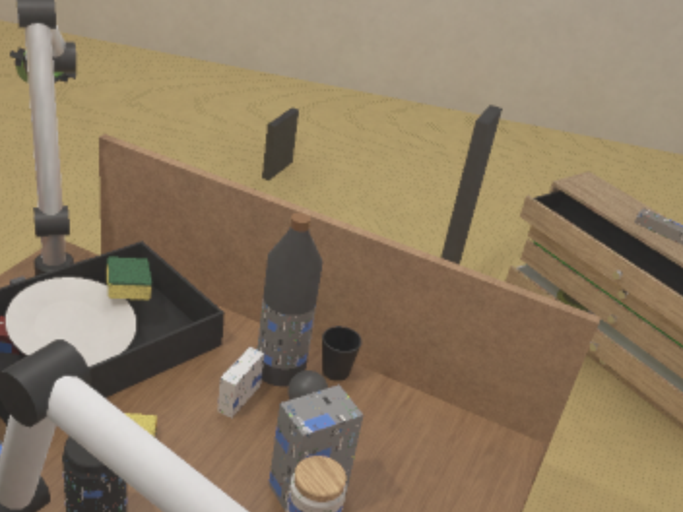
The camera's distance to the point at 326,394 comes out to 1.16 metres.
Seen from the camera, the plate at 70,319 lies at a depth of 1.38 metres.
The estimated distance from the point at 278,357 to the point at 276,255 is 0.19 metres.
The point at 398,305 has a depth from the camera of 1.56 metres.
